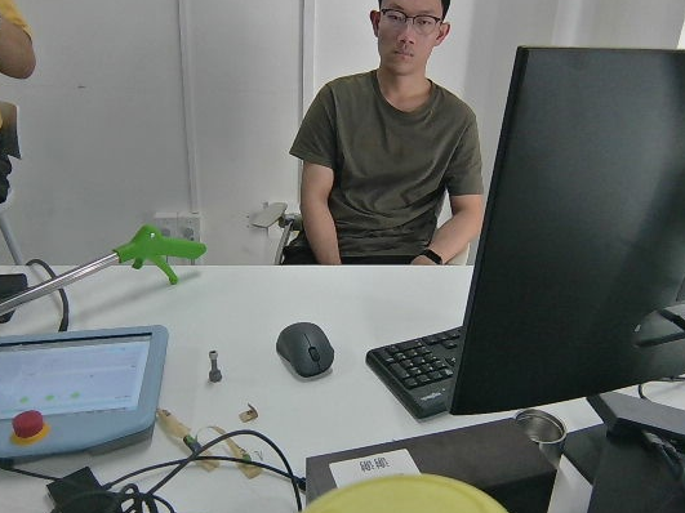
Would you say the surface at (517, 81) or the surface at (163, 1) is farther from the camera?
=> surface at (163, 1)
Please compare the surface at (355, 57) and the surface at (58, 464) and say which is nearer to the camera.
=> surface at (58, 464)
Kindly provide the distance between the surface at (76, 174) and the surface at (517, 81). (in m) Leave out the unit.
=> 2.17
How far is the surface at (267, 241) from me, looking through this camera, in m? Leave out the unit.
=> 2.42
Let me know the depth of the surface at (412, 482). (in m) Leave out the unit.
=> 0.17
